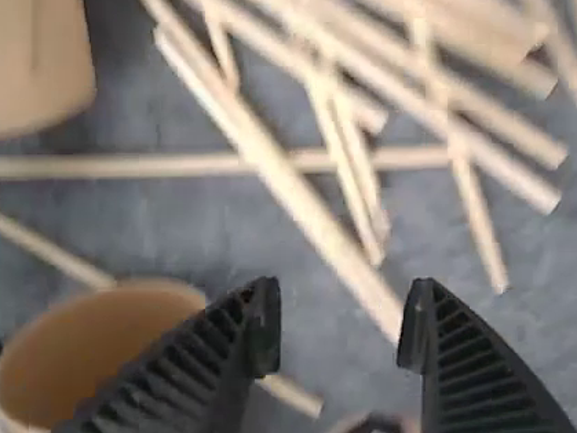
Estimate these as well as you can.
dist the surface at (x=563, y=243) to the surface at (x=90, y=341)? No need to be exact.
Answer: 18 centimeters
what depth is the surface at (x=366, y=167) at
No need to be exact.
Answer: 22 centimeters
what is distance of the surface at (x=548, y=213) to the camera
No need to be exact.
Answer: 23 centimeters
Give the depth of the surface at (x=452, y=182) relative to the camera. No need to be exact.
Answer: 23 centimeters
